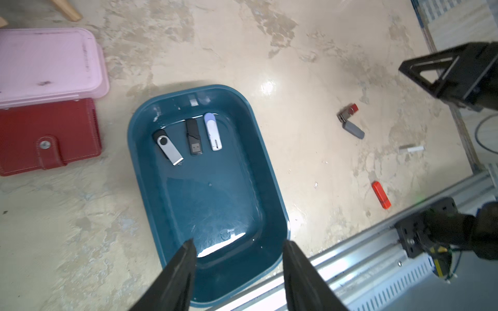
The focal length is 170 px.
the box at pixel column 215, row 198 left-right relation to gripper: Left.
the box offset from the gripper tips along pointing direction: 15.3 cm.
